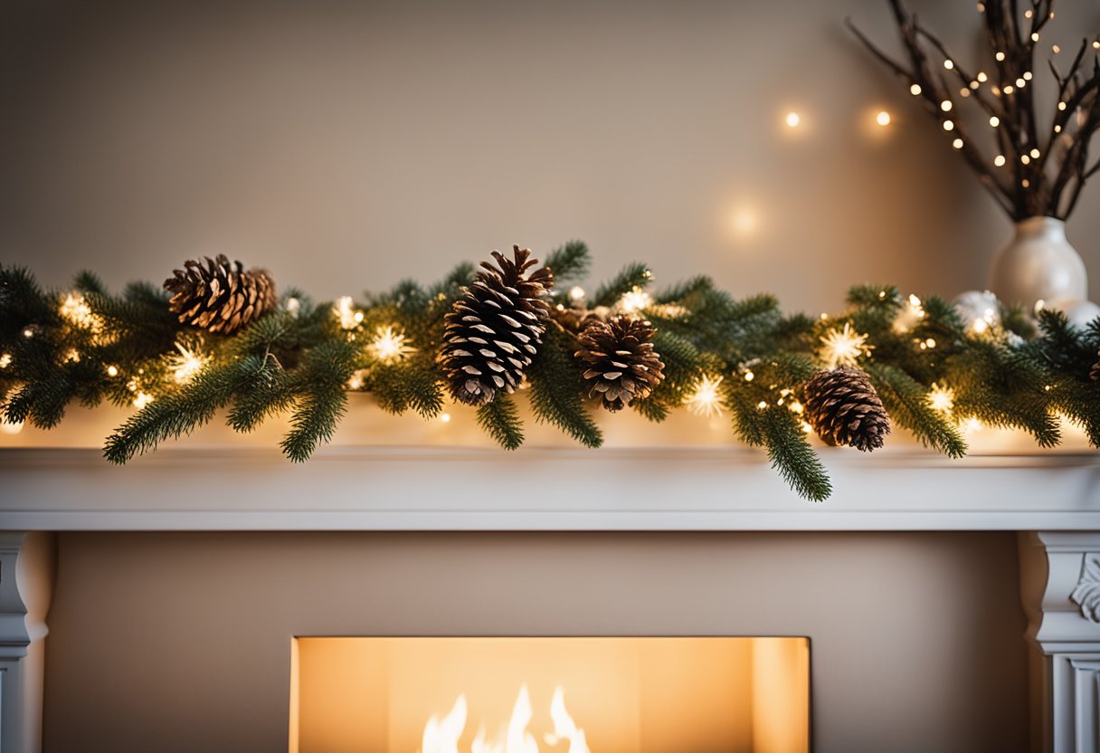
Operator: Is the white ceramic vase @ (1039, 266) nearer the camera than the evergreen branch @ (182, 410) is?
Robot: no
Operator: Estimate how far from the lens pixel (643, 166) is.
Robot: Somewhere near 102.9 cm.
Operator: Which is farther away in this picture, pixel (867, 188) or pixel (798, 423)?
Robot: Pixel (867, 188) sits farther back.
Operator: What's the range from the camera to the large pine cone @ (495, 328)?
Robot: The camera is 65.6 cm from the large pine cone @ (495, 328).
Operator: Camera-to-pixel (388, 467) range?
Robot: 71.3 cm, roughly.
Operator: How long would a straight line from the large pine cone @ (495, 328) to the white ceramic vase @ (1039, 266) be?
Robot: They're about 58.0 cm apart.
